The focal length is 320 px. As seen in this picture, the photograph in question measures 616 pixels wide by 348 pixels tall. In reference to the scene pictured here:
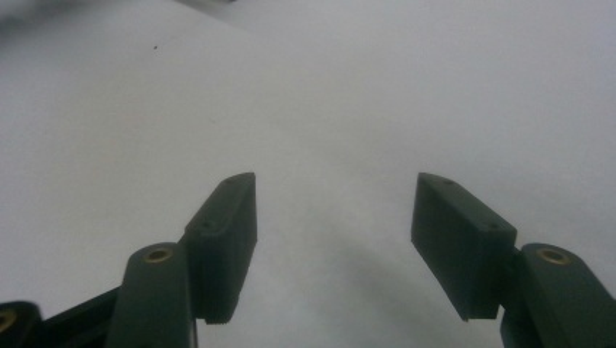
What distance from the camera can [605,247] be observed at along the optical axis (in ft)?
0.454

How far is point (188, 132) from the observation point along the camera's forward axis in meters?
0.209

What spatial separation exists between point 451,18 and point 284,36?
13.0 cm

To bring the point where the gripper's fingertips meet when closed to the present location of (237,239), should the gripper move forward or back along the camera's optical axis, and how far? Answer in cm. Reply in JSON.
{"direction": "back", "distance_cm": 3.5}

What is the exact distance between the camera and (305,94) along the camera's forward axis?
0.214m

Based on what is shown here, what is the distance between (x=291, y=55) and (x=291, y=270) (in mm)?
163

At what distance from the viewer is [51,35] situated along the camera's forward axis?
0.305m

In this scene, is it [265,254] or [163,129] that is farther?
[163,129]

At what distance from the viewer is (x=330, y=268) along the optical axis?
0.148 metres

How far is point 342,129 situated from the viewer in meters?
0.193

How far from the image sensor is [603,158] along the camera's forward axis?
16.2cm

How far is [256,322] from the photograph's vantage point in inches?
5.48

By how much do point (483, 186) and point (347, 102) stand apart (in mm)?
94

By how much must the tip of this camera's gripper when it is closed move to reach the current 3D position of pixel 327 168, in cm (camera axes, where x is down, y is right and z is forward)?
(-0.9, 0.3, 6.7)

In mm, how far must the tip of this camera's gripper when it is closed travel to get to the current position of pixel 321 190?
60

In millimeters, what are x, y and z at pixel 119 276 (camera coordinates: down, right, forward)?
(52, -95, 159)

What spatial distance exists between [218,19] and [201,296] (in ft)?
0.898

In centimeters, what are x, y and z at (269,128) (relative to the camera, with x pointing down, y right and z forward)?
(-2.9, -2.4, 20.2)

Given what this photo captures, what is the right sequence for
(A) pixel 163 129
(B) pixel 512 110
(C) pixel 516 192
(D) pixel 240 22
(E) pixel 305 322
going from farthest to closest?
1. (D) pixel 240 22
2. (A) pixel 163 129
3. (B) pixel 512 110
4. (C) pixel 516 192
5. (E) pixel 305 322

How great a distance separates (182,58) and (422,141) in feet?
0.648

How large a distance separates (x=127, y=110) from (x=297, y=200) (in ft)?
0.496

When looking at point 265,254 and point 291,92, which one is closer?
point 265,254

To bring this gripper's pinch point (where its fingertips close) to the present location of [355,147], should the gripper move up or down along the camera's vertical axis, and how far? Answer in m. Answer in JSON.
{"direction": "up", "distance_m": 0.022}

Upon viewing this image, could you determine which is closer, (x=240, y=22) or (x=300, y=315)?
(x=300, y=315)

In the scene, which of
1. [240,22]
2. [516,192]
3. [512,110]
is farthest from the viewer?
[240,22]

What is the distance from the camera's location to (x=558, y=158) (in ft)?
0.540

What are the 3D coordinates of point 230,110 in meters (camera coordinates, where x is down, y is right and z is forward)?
(-0.043, -0.053, 0.215)
